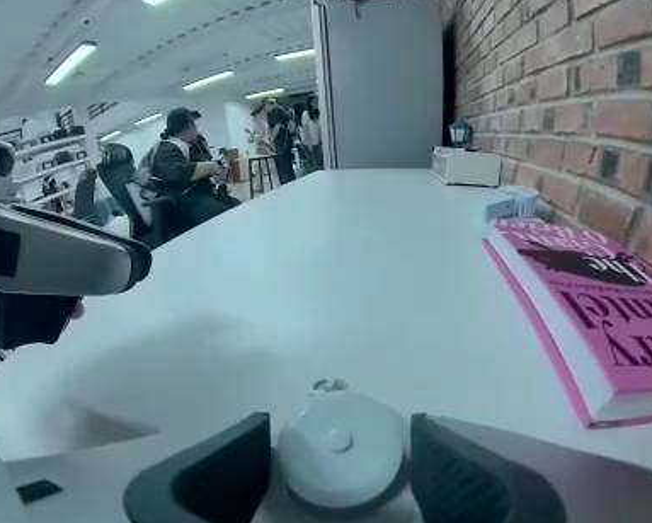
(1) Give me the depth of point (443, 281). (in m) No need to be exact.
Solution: 0.21 meters
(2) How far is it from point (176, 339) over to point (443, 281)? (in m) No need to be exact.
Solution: 0.22 meters
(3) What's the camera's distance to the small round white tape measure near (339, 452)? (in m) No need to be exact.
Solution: 0.08 meters
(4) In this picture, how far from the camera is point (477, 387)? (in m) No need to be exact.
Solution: 0.11 meters
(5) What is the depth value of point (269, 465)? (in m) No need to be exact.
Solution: 0.09 meters
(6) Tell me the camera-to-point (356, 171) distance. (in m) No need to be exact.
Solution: 0.96 meters
